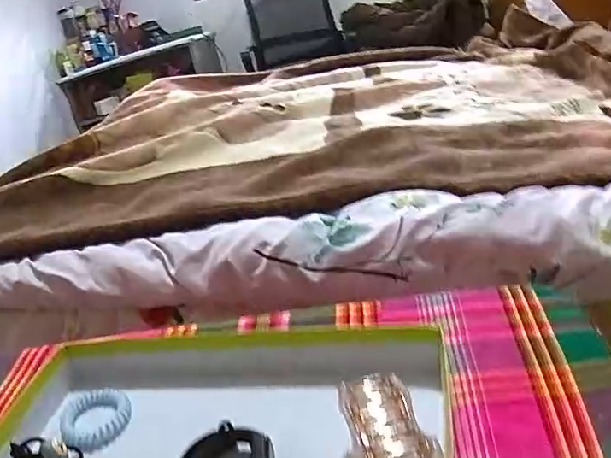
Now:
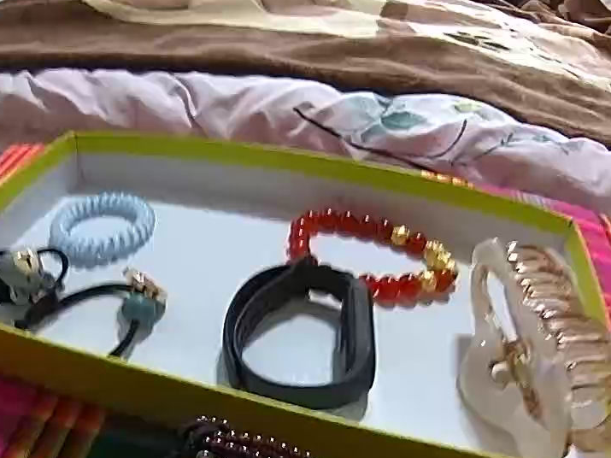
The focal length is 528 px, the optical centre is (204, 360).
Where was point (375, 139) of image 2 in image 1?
[327, 259]
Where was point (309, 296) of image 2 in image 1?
[237, 447]
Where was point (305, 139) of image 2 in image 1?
[268, 274]
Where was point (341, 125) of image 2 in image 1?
[296, 253]
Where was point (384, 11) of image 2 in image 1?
[333, 107]
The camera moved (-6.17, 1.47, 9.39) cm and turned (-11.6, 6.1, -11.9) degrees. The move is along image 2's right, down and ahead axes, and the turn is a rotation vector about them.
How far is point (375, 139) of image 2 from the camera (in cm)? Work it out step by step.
Same point in image 1: (327, 259)
Lens distortion: too large to triangulate
Depth ≈ 49.6 cm
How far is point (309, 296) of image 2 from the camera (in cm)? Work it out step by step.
Same point in image 1: (237, 447)
Lens distortion: small
Without the rotation = (237, 447) rotated by (11.6, -6.1, 11.9) degrees = (173, 339)
Shift in x = 173 − 309 = -136 px
Pixels from centre = 173 − 204 = -31 px
Depth = (focal length × move right − pixels from centre × move ahead) ÷ shift = (528 × (-6.17) − (-31) × 9.39) ÷ (-136) = (-3257.76 − (-291.09)) ÷ (-136) = -2966.67 ÷ (-136) = 21.8 cm
